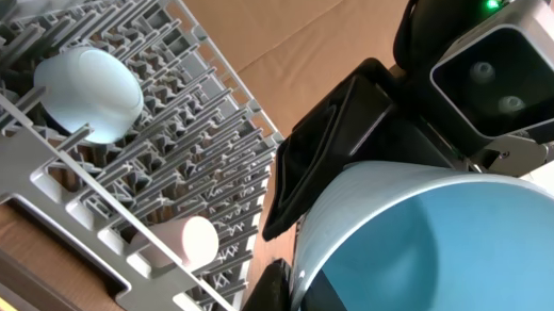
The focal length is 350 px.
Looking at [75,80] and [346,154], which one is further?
[75,80]

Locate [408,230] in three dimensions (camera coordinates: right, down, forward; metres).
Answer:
(0.050, 0.029, 0.130)

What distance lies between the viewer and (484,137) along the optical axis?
0.497ft

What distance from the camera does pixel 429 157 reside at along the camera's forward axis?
16.1 centimetres

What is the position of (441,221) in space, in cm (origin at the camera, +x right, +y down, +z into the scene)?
(5.7, 2.3, 11.7)

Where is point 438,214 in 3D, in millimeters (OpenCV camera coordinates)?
(56, 21, 117)

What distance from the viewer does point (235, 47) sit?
34.23 inches

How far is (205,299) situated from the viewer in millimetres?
402

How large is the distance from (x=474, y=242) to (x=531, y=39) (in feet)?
0.234

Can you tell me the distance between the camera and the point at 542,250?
0.088 metres

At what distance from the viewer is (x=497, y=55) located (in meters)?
0.124

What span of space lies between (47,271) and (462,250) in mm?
379

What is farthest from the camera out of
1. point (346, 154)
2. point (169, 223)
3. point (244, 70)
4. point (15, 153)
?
point (244, 70)

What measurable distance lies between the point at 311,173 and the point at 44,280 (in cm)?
32.0

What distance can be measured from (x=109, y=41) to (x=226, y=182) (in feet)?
1.014

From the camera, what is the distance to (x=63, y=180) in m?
0.329

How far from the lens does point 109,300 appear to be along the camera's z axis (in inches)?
15.20

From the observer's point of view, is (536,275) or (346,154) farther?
(346,154)

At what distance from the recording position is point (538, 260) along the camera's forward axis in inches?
3.55

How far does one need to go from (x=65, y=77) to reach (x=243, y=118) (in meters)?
0.428

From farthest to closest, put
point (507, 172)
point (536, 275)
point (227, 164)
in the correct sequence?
point (227, 164) > point (507, 172) > point (536, 275)

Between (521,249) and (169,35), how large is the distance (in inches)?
28.96

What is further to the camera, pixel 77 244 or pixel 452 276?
pixel 77 244
